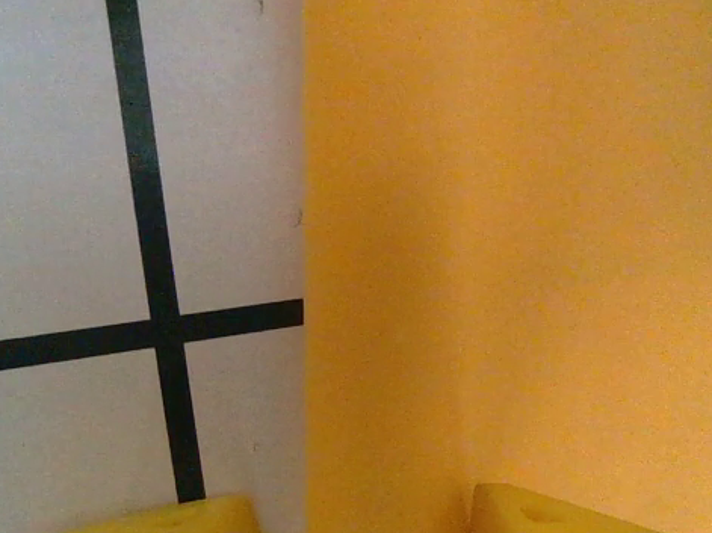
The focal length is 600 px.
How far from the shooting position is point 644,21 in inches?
3.62

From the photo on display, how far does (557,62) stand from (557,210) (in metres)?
0.021

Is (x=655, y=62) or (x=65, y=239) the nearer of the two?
(x=65, y=239)

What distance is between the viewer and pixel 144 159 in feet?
0.240

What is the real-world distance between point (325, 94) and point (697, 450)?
8.5 centimetres

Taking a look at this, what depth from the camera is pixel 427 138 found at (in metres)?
0.082

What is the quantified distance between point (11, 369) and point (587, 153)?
0.275 ft

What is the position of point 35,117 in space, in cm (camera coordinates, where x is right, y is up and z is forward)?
(-3.7, 1.7, 6.9)

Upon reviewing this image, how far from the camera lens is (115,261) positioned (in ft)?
0.239

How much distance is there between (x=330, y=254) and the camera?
79 mm

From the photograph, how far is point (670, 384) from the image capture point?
3.88 inches

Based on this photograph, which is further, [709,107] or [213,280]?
[709,107]

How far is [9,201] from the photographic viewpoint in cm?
6.9

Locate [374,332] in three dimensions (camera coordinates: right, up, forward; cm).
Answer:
(0.2, -0.9, 8.1)

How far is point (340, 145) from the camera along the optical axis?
0.078 m

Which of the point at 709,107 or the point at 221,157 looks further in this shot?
the point at 709,107

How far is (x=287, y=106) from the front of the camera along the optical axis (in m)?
0.078

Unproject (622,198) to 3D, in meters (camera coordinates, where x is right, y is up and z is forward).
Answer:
(0.041, 0.010, 0.093)

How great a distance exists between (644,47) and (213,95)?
6.5 centimetres

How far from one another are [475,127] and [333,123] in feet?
0.067

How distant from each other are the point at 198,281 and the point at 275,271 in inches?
0.39
